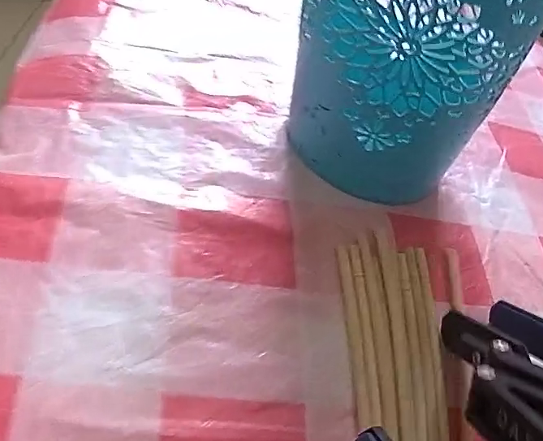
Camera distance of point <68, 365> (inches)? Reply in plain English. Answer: The z-distance from the camera to point <68, 365> is 7.0 inches.
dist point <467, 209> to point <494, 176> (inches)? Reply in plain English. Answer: The estimated distance from point <494, 176> to point <467, 209> is 2.0 inches.
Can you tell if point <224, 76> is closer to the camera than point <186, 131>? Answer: nope
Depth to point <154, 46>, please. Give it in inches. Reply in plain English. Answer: Point <154, 46> appears at a camera distance of 13.0 inches.
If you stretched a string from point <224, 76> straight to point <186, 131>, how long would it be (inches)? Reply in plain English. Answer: Going straight from point <224, 76> to point <186, 131> covers 2.5 inches.
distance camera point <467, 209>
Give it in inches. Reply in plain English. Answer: Looking through the camera, point <467, 209> is about 11.5 inches away.
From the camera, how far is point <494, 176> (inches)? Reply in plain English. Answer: The distance between the lens and point <494, 176> is 12.6 inches.
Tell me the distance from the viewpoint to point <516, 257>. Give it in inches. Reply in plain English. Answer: The estimated depth of point <516, 257> from the camera is 10.9 inches.
